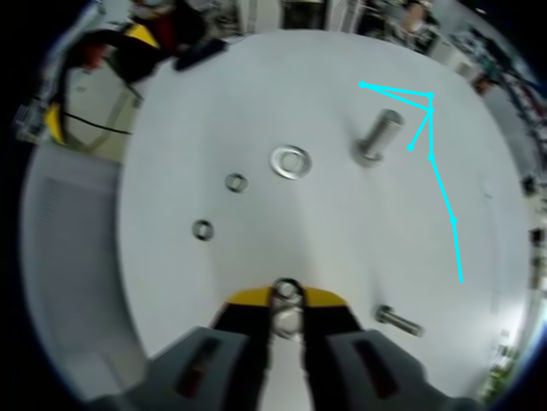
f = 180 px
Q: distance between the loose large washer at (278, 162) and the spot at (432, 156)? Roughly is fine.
~0.21 m
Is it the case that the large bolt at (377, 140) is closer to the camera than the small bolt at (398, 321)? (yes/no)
No
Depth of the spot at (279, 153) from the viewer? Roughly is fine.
0.17 m or so.
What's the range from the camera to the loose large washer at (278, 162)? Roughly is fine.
It's 0.17 m away.
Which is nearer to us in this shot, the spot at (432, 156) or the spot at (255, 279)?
The spot at (255, 279) is closer to the camera.
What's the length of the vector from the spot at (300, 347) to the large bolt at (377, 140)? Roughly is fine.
Straight line: 0.20 m.
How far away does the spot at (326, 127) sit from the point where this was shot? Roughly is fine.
Depth: 0.18 m.
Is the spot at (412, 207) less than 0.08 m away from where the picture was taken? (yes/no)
No
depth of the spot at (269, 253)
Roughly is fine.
It's about 0.15 m away.
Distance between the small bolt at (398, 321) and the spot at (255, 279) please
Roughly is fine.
Just about 0.13 m.
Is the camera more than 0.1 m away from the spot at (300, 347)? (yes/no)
Yes
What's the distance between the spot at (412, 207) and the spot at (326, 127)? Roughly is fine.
~0.13 m
